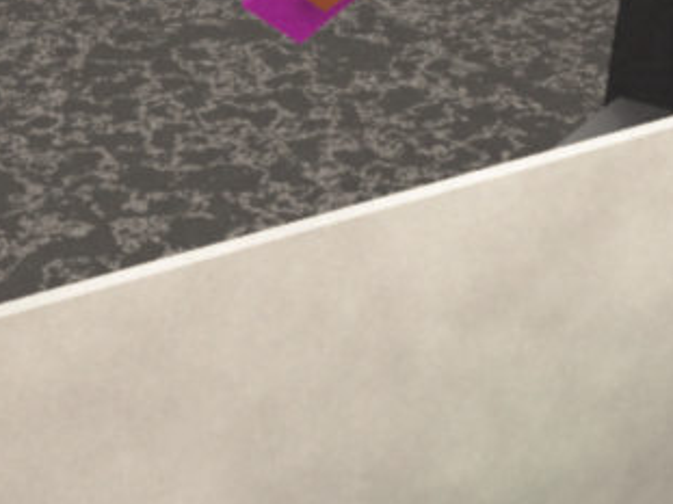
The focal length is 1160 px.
Estimate depth: the spot at [291, 332]. Answer: 31.9 cm
is the spot at [520, 191] more distant from the lens than the spot at [146, 319]
(Y/N) Answer: Y
Who's closer to the camera, the spot at [477, 139] or the spot at [351, 368]? Answer: the spot at [351, 368]
